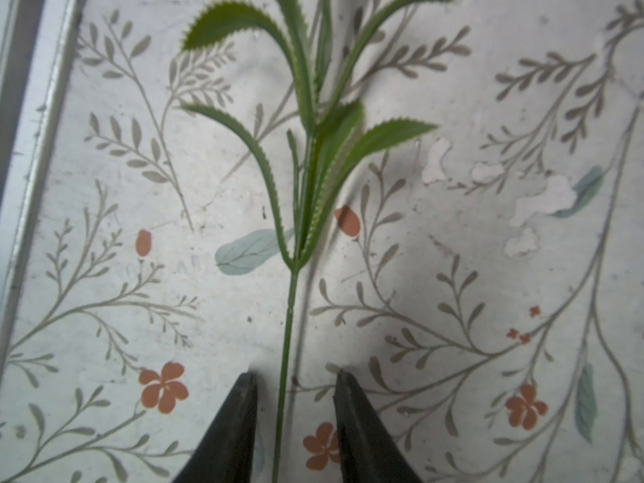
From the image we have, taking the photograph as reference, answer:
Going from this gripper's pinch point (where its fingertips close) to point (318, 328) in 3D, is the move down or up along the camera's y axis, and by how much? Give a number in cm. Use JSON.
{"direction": "up", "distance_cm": 2.0}

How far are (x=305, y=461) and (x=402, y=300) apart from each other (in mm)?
68

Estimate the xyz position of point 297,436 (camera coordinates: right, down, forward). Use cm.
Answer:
(-1.0, 6.8, 10.1)

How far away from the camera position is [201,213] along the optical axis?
3.48 inches

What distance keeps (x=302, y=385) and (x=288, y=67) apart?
0.10m

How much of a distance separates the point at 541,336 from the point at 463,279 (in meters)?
0.04

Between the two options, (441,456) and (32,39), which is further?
(441,456)

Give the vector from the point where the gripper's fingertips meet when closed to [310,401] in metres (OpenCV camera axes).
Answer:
(0.004, 0.006, 0.004)

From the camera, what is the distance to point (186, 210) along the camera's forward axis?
3.45 inches

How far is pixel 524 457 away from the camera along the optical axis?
0.363 feet

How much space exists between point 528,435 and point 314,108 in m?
0.13

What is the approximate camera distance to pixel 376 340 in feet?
0.33

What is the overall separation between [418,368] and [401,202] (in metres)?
0.06

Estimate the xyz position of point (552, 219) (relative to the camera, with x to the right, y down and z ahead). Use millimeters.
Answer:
(78, -7, 101)

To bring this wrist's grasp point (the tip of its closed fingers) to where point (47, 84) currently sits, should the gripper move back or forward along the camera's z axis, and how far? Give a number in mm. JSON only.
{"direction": "back", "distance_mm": 17}

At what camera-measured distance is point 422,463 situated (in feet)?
0.35

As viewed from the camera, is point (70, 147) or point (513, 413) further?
point (513, 413)

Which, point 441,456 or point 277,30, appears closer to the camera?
point 277,30

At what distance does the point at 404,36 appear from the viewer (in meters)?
0.09

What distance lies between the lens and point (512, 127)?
96 millimetres

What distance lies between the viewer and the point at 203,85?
84 millimetres

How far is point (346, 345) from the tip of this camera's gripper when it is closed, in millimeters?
23

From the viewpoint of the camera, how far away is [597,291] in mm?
105

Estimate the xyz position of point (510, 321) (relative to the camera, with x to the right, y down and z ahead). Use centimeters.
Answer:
(6.6, 2.6, 10.4)

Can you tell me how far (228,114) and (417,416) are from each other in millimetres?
120
